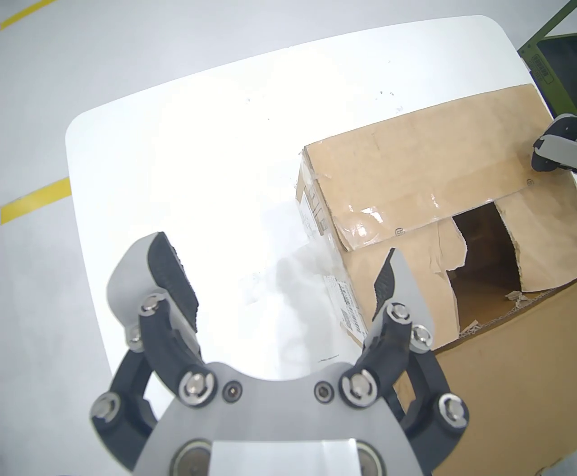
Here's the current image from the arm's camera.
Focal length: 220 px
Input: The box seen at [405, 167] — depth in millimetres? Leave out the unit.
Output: 217
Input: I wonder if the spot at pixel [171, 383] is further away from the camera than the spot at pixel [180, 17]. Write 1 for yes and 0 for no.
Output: 0
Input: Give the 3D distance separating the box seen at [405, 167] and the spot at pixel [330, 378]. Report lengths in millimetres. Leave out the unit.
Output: 226
